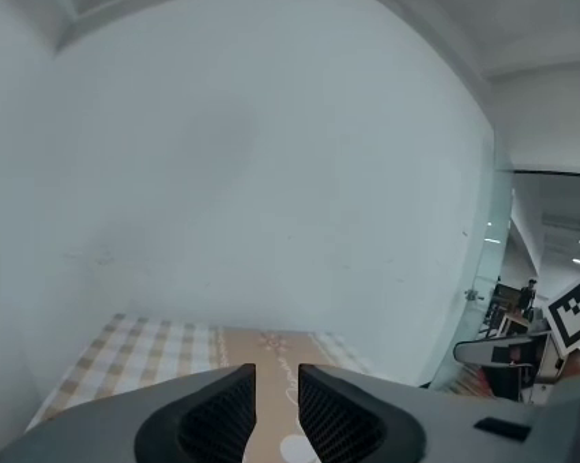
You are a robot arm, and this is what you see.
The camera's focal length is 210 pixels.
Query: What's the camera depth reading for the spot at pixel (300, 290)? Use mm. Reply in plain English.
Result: Seen from the camera, the spot at pixel (300, 290) lies at a depth of 765 millimeters.
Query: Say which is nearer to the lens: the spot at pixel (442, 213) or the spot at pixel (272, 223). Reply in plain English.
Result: Of the two, the spot at pixel (442, 213) and the spot at pixel (272, 223), the one nearest the camera is the spot at pixel (272, 223).
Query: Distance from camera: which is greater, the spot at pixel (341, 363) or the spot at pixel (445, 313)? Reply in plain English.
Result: When the spot at pixel (341, 363) and the spot at pixel (445, 313) are compared by camera distance, the farther is the spot at pixel (445, 313).
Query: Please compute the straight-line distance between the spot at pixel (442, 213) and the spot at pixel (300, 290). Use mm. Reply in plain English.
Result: The spot at pixel (442, 213) and the spot at pixel (300, 290) are 998 millimeters apart.
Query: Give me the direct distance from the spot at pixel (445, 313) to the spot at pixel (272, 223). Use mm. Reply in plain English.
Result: The real-world distance between the spot at pixel (445, 313) and the spot at pixel (272, 223) is approximately 1467 millimeters.
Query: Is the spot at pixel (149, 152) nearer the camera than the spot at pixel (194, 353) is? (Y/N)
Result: N
